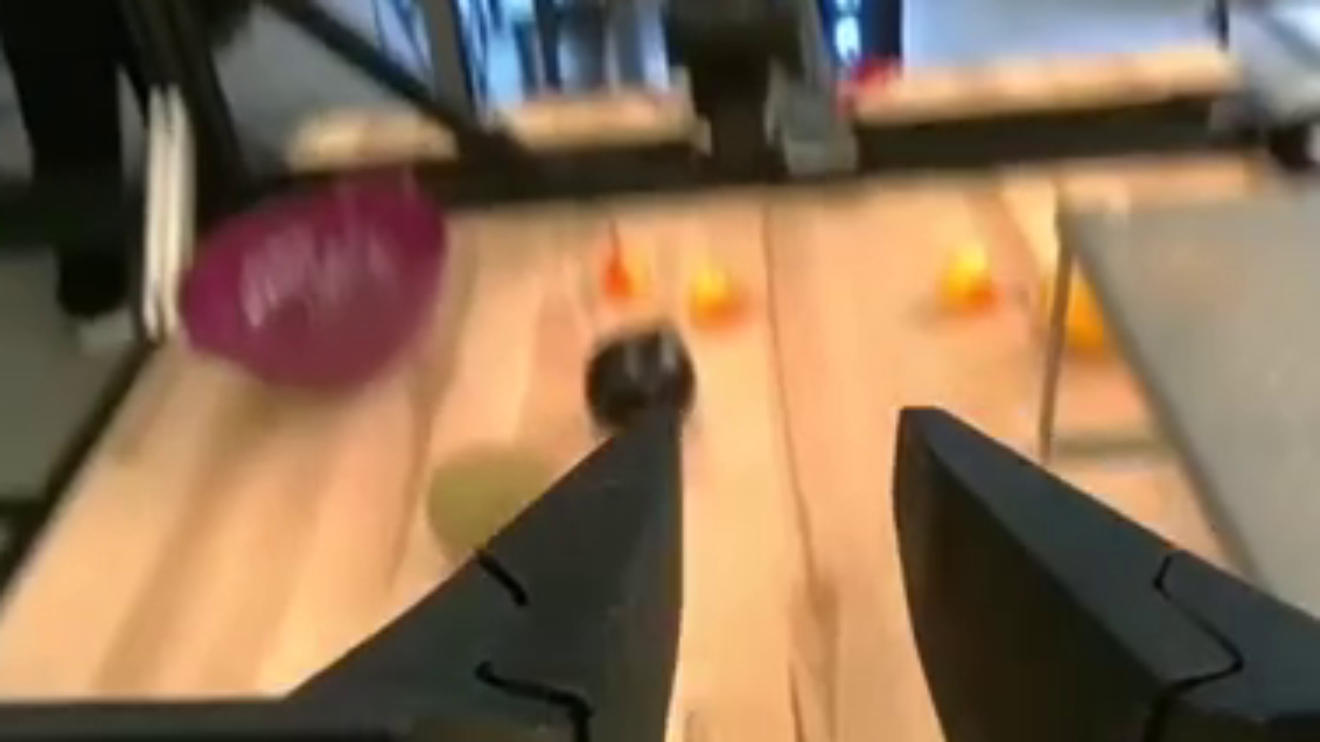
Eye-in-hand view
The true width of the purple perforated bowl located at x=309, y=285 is 14.0cm.
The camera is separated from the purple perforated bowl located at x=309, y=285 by 66.9cm.
